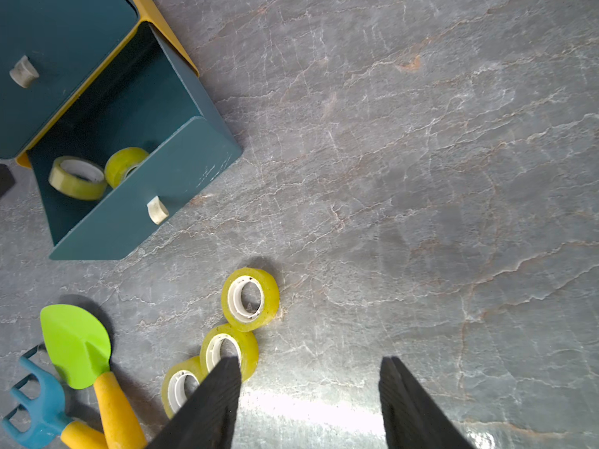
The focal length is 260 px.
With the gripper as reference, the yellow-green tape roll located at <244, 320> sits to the left.
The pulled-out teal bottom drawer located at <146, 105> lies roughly 34.6 centimeters from the fingertips.
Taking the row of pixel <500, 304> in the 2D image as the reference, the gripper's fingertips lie below it.
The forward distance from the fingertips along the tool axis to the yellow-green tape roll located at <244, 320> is 10.0 centimeters.
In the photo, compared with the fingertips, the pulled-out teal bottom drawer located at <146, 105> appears higher.
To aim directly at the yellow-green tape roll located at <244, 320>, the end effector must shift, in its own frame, down.
